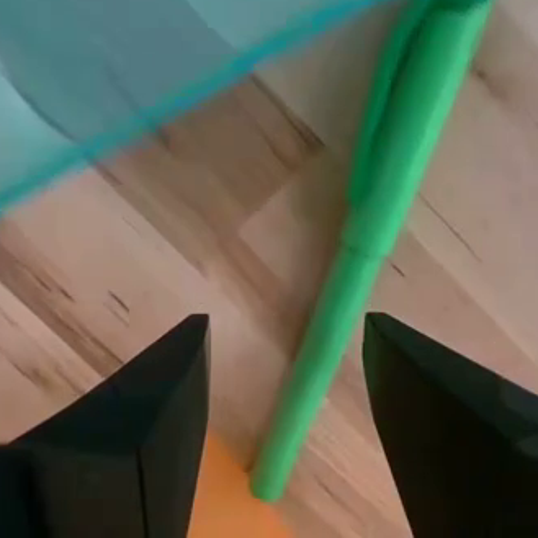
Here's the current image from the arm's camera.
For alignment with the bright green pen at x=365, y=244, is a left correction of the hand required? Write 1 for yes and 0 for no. 0
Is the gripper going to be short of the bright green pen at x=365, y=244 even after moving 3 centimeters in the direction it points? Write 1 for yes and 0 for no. 0
